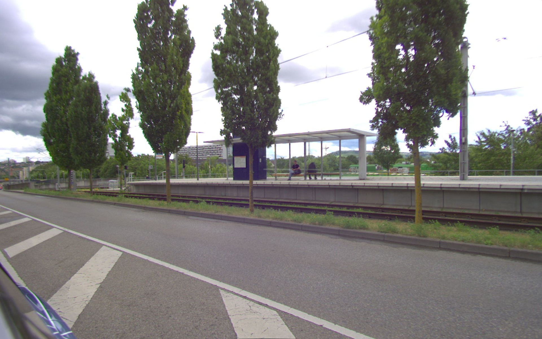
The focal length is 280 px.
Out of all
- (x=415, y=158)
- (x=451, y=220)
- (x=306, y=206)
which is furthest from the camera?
(x=306, y=206)

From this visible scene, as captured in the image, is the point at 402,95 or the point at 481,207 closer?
the point at 402,95

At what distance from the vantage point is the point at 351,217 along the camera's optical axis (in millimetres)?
10885

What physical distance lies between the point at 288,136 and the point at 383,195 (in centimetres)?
592

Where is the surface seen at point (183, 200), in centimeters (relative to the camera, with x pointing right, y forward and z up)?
(-585, 1988, -219)

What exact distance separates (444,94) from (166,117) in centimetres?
1103

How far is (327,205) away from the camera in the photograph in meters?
14.1

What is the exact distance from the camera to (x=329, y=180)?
677 inches

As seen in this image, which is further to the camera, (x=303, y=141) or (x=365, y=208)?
(x=303, y=141)

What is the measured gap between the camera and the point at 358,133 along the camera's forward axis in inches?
579

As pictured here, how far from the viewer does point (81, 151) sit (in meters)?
20.1

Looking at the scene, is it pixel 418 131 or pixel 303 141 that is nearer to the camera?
pixel 418 131

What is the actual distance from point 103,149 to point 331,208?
57.1ft

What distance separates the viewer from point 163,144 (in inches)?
517

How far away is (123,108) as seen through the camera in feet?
56.6

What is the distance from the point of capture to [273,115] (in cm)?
970

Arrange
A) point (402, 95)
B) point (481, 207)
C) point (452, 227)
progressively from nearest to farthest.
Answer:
point (402, 95)
point (452, 227)
point (481, 207)

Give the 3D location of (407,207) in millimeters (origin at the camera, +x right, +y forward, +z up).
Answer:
(6048, 12087, -1635)

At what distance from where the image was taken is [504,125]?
21.4 meters

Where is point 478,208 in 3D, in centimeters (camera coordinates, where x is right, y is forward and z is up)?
(815, 1083, -149)

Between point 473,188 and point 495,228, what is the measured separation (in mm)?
2597

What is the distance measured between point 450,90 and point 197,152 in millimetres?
21049

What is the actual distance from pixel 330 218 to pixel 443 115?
560cm
